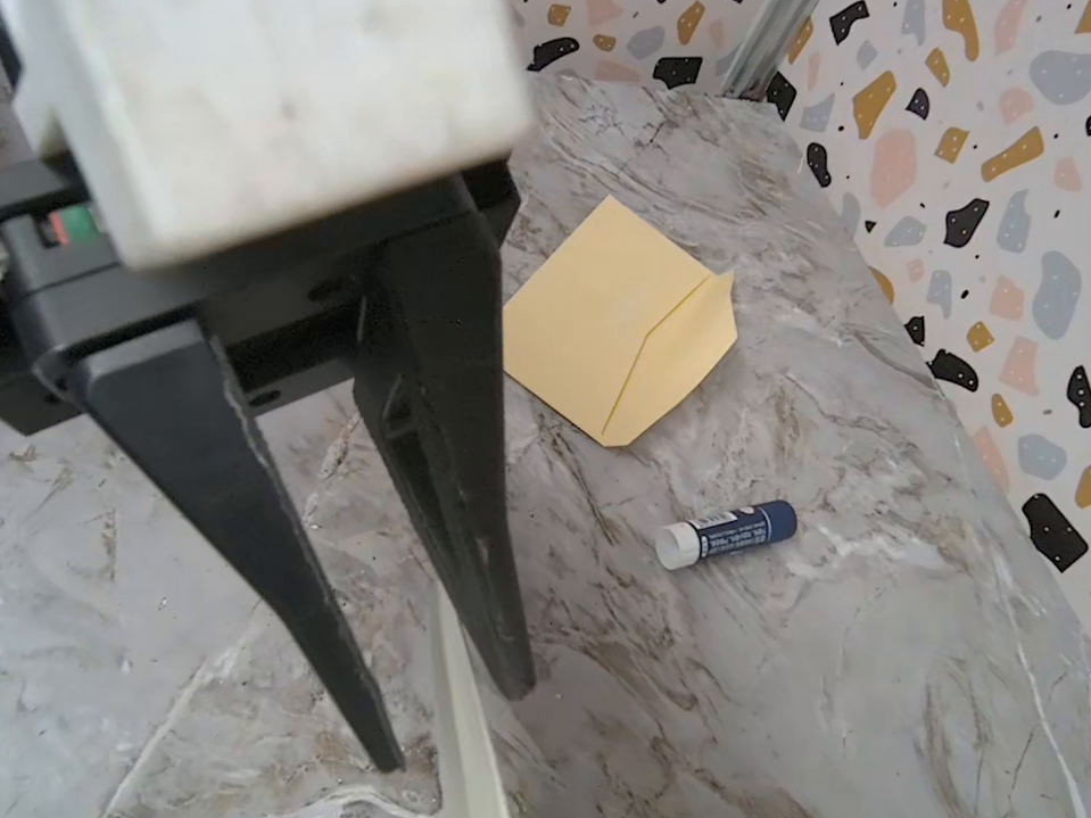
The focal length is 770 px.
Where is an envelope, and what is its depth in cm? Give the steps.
Position in the image: (623, 314)
Edges: (545, 262), (695, 386)
Apparent size = √((695 - 545)² + (386 - 262)²) = 195 px
Physical size ≈ 14.1 cm
Distance from the camera = focal length × physical size / apparent size = 770 × 14.1 / 195 = 55.7 cm
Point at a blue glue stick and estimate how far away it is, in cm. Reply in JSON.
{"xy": [745, 528], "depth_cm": 47.9}
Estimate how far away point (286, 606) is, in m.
0.12
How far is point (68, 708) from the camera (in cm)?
33.3
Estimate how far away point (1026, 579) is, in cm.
58.3
